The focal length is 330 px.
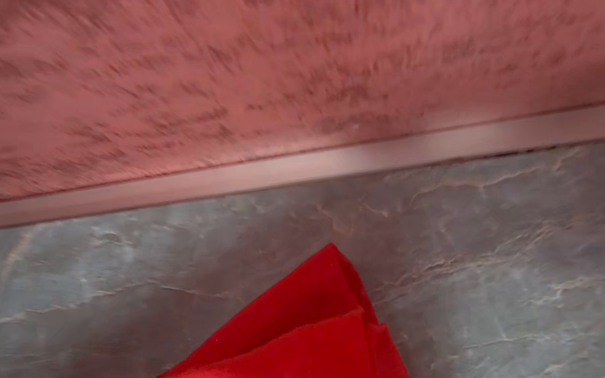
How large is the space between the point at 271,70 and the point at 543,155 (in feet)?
0.51

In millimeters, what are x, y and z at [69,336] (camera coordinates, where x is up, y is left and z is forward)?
(-93, 151, 238)

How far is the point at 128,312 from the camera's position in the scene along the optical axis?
0.23 m

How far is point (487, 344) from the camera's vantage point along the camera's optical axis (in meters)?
0.15

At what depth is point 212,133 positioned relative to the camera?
8.89 inches

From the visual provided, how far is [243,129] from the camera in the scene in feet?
0.72

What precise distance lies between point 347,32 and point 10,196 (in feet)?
1.08

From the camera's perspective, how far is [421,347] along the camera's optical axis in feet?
0.53

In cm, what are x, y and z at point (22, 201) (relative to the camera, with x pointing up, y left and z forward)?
(-1.2, 22.1, 30.5)

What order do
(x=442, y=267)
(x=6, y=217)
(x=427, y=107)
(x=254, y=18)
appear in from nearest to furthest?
(x=254, y=18) → (x=442, y=267) → (x=427, y=107) → (x=6, y=217)

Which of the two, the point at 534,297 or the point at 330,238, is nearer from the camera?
the point at 534,297

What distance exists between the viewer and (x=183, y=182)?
10.03 inches

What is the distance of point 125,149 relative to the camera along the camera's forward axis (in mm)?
248

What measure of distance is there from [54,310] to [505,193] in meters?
0.30

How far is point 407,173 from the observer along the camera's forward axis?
198mm

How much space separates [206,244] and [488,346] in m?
0.18

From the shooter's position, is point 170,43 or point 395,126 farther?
point 395,126

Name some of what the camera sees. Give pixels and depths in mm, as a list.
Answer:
- back wall (349, 35): 149 mm
